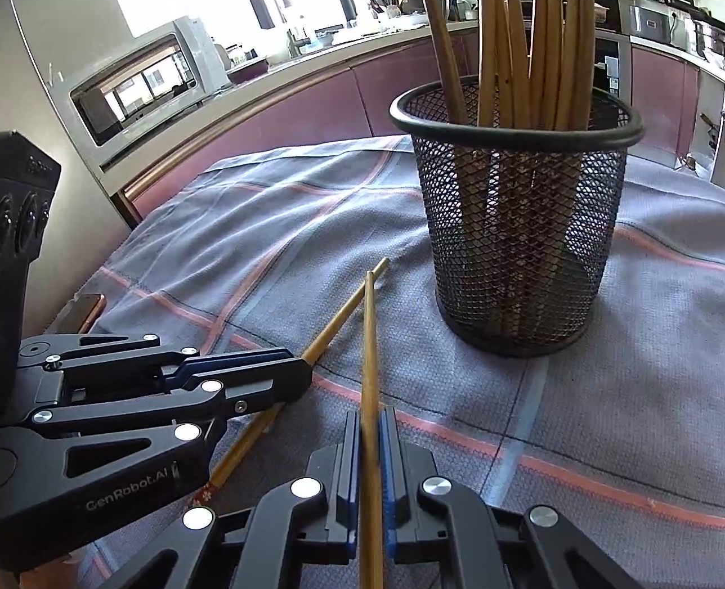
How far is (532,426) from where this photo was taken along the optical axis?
0.361 feet

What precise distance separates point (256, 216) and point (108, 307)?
0.176m

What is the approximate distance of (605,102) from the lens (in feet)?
0.307

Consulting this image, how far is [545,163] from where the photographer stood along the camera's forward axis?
0.253ft

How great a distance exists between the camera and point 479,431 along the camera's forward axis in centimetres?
11.6

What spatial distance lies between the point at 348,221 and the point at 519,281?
14.1 cm

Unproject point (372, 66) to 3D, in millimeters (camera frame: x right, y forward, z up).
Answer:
(28, 923, 730)

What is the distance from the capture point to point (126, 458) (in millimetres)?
65

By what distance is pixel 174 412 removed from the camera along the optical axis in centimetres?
9.1

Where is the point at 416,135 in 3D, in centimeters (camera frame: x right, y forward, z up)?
(1.5, 9.3, 4.7)

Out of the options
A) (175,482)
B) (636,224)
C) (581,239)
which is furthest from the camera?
(636,224)

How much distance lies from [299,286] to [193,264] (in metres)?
0.117

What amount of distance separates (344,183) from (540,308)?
0.684ft

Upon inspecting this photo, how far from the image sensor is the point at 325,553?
0.196 ft

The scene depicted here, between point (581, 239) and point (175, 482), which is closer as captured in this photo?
point (175, 482)

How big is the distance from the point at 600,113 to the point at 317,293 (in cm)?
16.7

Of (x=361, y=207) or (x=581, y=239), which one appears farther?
(x=361, y=207)

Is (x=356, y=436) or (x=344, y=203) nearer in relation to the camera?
(x=356, y=436)

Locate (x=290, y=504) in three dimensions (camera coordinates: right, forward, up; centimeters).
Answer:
(-1.7, 6.7, -4.7)

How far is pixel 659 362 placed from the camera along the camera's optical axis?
0.107m

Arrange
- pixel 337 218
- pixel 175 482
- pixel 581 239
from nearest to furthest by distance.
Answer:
1. pixel 175 482
2. pixel 581 239
3. pixel 337 218

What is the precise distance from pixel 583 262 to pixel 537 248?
0.073 feet

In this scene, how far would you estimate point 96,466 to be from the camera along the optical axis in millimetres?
64
